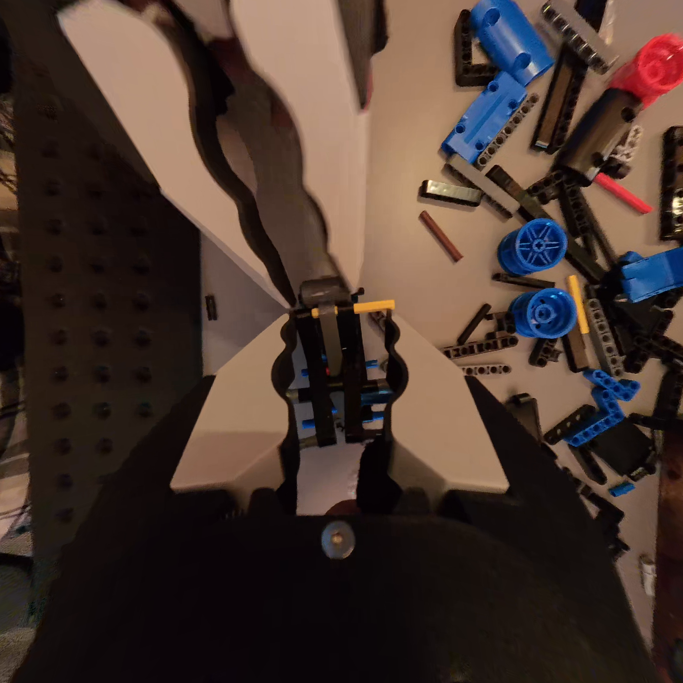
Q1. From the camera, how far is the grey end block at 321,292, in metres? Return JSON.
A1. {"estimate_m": 0.135}

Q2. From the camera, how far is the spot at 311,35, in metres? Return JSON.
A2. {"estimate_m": 0.073}

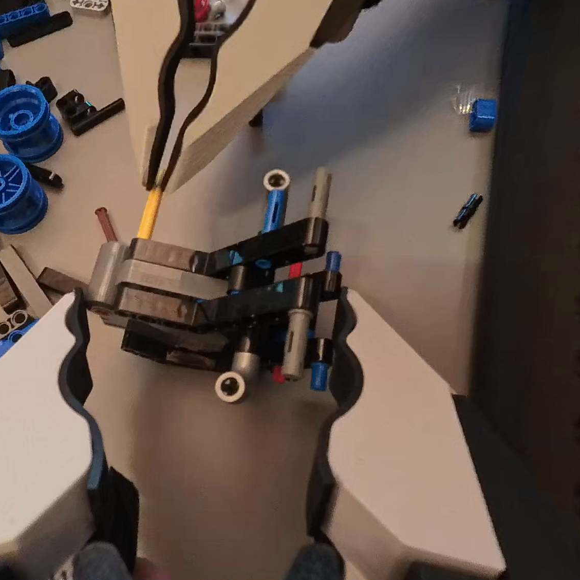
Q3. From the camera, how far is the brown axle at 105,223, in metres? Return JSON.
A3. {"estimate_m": 0.181}

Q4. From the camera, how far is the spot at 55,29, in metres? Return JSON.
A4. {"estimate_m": 0.233}

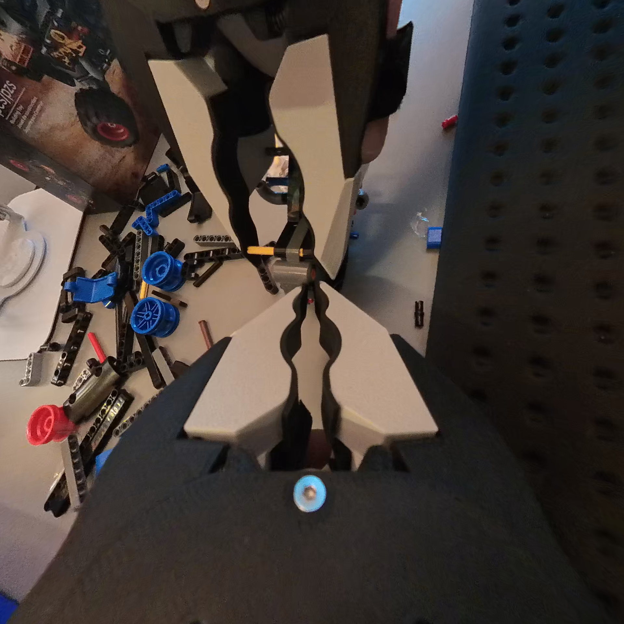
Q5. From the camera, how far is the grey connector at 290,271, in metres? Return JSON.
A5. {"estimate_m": 0.143}

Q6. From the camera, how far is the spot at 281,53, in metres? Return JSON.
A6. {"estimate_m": 0.100}

